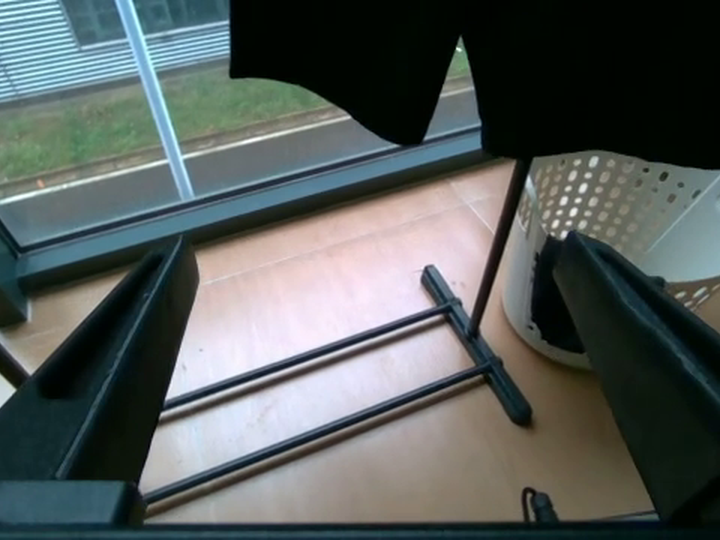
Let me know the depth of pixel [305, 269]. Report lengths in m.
1.309 metres
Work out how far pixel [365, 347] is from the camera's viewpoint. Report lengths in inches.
44.3 inches
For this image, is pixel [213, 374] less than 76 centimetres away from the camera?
no
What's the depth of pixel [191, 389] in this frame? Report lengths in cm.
104.3 centimetres
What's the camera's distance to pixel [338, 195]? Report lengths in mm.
1440 millimetres
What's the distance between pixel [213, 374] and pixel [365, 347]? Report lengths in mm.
345 millimetres
